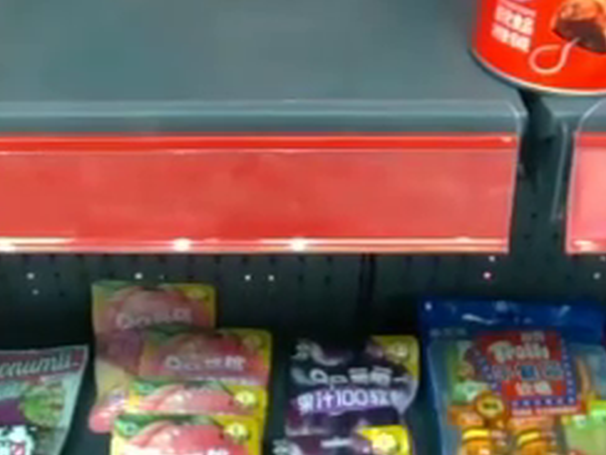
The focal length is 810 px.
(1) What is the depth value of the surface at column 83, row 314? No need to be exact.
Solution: Roughly 74 cm
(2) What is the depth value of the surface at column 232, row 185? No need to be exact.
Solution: Roughly 27 cm
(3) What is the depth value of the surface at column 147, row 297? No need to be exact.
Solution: Roughly 73 cm
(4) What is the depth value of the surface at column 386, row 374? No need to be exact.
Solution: Roughly 69 cm
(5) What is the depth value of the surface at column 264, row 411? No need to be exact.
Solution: Roughly 64 cm
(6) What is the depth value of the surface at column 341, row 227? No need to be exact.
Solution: Roughly 27 cm
